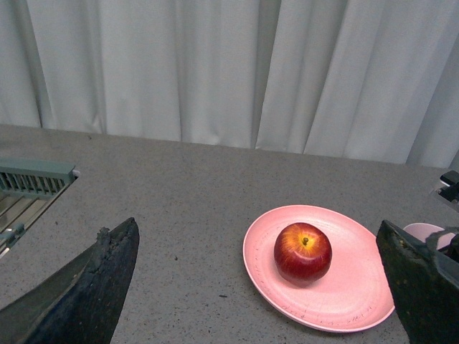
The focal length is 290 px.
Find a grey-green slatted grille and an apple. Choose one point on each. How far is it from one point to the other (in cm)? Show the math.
Grey-green slatted grille: at (31, 183), depth ≈ 64.9 cm
Apple: at (302, 246), depth ≈ 38.1 cm
Difference in the image plane ≈ 55.6 cm
Depth difference = 64.9 - 38.1 = 26.8 cm
Total distance = √(difference in the image plane² + depth difference²) = √(55.6² + 26.8²) = 61.7 cm
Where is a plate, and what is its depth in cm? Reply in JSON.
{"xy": [349, 300], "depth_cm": 39.1}
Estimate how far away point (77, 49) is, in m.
0.68
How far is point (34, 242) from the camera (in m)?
0.46
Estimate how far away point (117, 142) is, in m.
0.74
